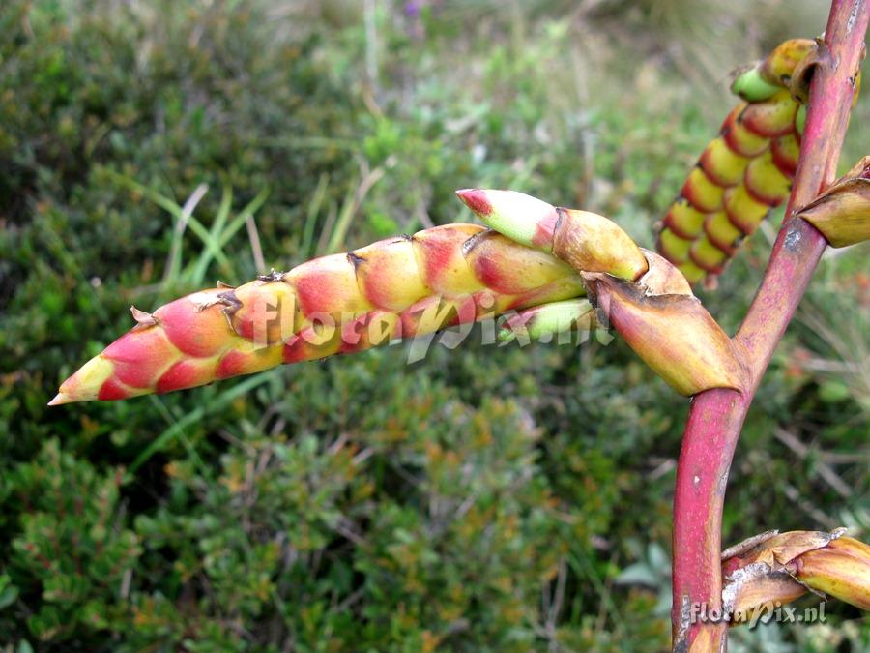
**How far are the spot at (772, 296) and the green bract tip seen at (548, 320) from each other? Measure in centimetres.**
5.7

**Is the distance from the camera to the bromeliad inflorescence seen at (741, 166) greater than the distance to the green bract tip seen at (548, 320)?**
Yes

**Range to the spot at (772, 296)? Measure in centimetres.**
30.6

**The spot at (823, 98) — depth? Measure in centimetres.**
32.8

